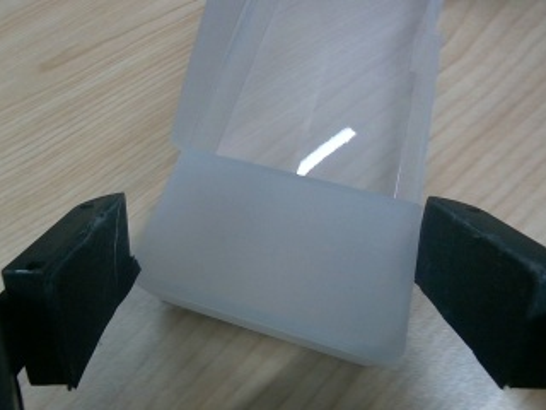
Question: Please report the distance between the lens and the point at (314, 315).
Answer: About 3.4 in.

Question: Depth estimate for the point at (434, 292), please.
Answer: About 3.6 in.

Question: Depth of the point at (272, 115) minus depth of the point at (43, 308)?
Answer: About 3.4 in.

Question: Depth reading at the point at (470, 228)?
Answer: About 3.1 in.

